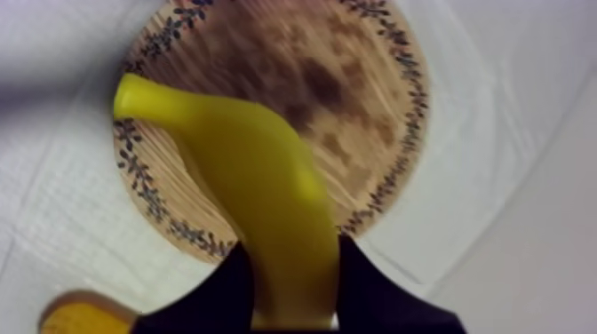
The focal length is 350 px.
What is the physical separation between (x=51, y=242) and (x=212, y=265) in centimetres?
17.4

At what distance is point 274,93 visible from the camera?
29.2cm

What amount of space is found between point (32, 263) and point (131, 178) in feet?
0.568

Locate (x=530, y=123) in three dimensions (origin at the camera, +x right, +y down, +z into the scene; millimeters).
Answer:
(325, -64, 424)

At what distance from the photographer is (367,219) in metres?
0.374

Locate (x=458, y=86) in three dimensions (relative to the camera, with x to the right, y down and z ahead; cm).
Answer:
(17.0, -9.1, 35.4)

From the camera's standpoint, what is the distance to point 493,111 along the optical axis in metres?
0.387

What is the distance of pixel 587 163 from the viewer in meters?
0.415

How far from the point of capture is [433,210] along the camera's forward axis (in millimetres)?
419

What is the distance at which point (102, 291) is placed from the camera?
315 mm

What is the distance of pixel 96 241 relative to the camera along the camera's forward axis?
29.0 centimetres

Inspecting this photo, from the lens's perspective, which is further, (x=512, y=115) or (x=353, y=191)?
(x=512, y=115)

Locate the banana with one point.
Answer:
(248, 178)

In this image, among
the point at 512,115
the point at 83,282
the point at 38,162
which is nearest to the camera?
the point at 38,162

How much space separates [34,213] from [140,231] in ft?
0.379

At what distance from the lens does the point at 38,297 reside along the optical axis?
290mm

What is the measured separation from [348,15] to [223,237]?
0.776 feet

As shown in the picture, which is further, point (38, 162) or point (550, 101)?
point (550, 101)
